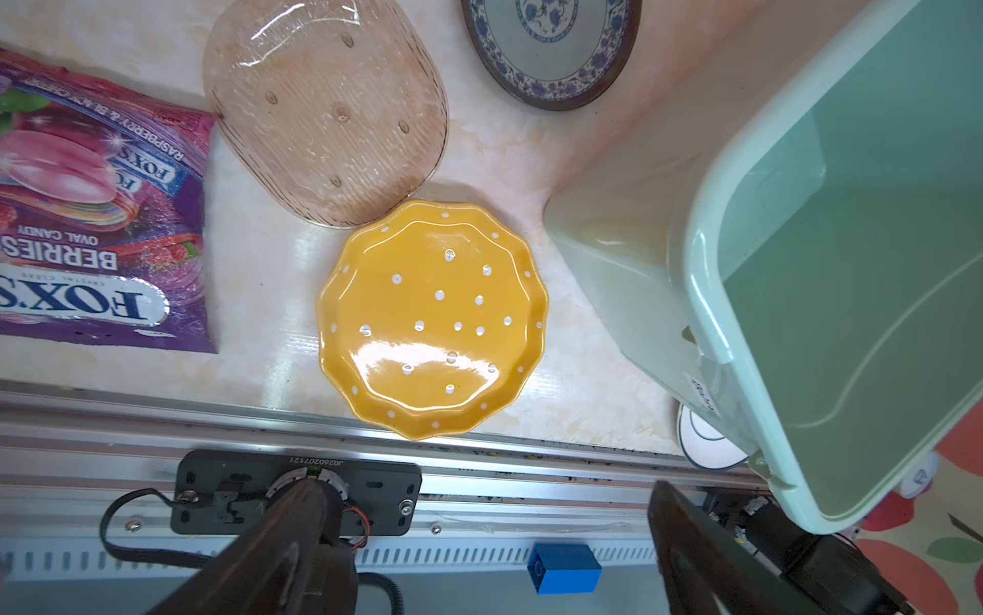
To reach the bin @ [769, 236] from the image centre, should the gripper move towards or away from the image's right edge?
Towards
Would the bin @ [769, 236] have to move rightward in the picture to reach its centre?
No
